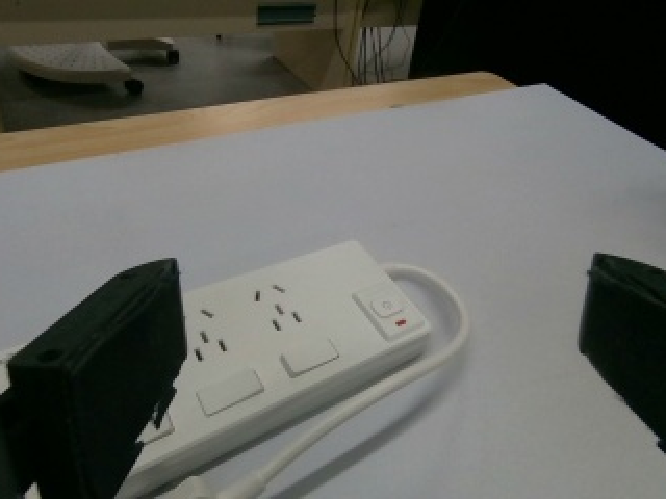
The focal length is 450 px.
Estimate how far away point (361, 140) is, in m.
0.466
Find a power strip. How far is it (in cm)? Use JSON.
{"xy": [306, 327], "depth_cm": 25.3}
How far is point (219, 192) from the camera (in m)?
0.369
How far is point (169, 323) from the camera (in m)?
0.085
